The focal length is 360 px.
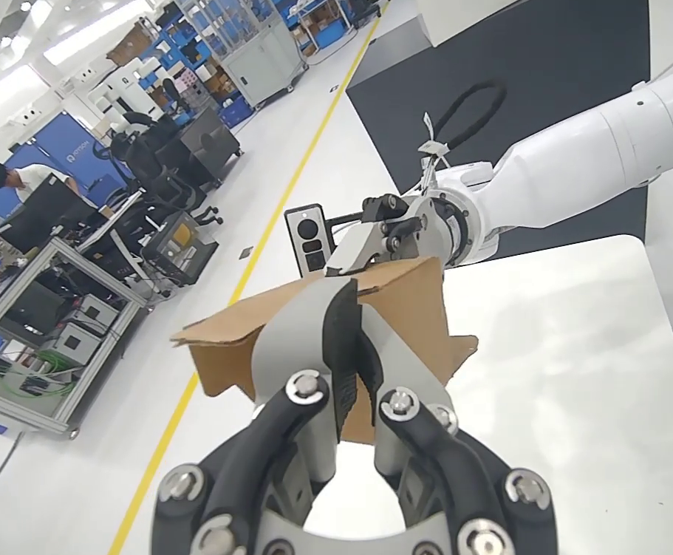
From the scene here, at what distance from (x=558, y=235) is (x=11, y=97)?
932.2 cm

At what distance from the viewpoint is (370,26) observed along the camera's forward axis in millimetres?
5709

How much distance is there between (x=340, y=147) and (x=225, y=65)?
378.8cm

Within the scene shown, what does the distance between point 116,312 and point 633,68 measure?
3369 millimetres

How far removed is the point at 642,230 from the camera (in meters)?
1.125

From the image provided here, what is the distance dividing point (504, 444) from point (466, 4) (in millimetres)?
943

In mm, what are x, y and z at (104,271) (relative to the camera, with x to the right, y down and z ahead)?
(-1874, -49, 2897)

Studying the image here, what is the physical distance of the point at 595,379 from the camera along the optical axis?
0.430 m

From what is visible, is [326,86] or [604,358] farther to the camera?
[326,86]

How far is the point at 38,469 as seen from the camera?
248.3 cm

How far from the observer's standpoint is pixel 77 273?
2.996 metres

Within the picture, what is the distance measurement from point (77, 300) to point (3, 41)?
709.6 centimetres

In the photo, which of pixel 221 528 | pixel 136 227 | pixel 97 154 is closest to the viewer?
pixel 221 528

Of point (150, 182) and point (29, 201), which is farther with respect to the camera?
point (150, 182)

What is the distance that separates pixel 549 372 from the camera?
468 mm

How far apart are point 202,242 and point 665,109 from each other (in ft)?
10.655

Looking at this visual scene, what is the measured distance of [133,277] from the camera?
124.69 inches

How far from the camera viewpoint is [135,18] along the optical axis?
282.92 inches

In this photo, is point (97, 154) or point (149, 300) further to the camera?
point (97, 154)

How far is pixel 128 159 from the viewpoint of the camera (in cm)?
315.7

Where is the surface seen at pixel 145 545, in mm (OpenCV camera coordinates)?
(-891, 1232, 1503)

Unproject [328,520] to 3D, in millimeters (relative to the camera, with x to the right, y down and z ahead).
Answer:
(-14, 371, 504)

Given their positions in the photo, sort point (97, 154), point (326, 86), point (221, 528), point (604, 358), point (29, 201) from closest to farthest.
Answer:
point (221, 528), point (604, 358), point (29, 201), point (97, 154), point (326, 86)
